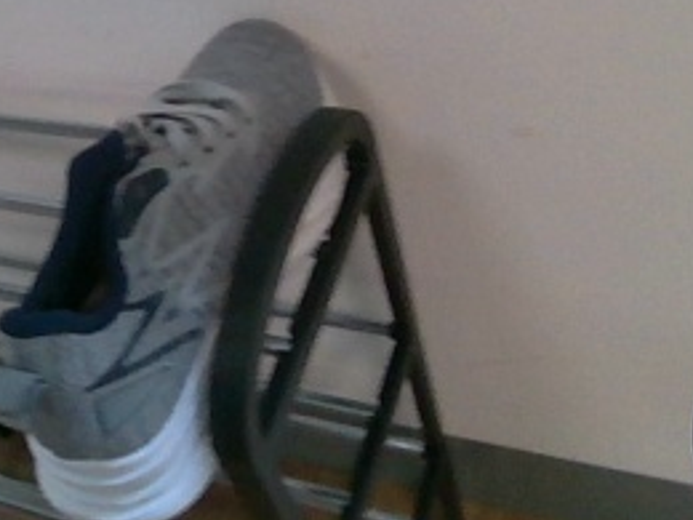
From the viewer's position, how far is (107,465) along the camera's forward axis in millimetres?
412

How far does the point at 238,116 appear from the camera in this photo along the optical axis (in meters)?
0.45

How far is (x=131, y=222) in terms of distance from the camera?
15.67 inches

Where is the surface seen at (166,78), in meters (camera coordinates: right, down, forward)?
(-0.098, -0.099, 0.571)

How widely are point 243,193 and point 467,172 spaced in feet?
0.57

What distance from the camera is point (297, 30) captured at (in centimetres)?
52.3

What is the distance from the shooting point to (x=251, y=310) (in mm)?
411

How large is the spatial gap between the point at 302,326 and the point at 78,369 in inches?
5.41

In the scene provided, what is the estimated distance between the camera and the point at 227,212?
425mm

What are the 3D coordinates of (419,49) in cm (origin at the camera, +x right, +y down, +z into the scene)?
(3.4, -10.2, 51.6)

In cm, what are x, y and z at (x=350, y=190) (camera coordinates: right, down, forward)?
(0.1, -3.4, 52.6)

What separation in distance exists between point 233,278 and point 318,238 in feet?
0.43

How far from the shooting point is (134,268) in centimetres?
39.4

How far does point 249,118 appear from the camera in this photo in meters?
0.45

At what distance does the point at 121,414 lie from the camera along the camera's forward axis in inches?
15.80
